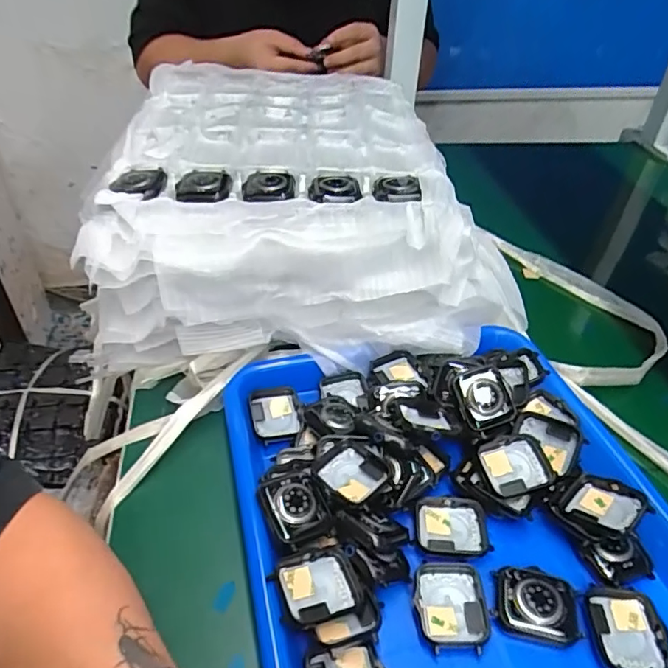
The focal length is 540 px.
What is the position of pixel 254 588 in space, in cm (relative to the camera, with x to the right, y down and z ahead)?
(-4.2, 13.4, 28.4)

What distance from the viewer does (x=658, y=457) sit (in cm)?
38.8

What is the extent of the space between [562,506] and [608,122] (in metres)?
1.532

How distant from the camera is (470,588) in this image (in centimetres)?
30.5

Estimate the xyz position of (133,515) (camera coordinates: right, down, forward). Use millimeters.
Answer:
(-131, 118, 350)

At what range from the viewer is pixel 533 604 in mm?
295

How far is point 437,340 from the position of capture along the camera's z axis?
410 millimetres

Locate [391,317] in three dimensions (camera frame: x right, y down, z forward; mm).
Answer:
(45, -13, 421)

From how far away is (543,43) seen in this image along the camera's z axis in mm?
1358

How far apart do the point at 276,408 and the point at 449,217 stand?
7.38 inches

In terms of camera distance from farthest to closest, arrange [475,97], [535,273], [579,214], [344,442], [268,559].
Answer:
[475,97]
[579,214]
[535,273]
[344,442]
[268,559]

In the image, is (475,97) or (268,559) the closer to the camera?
(268,559)

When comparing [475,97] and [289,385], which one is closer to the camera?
[289,385]

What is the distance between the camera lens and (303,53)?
781 mm

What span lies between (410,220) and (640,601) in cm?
26.8

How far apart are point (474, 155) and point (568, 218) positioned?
0.235 m

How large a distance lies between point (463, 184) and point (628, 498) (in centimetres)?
64.0

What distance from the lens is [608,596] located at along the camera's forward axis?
303 mm

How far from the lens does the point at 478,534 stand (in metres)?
0.330

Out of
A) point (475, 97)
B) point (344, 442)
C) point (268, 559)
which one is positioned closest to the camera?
point (268, 559)

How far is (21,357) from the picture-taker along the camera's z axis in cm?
115.9

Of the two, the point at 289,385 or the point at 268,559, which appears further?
the point at 289,385

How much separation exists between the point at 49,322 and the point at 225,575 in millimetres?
1441
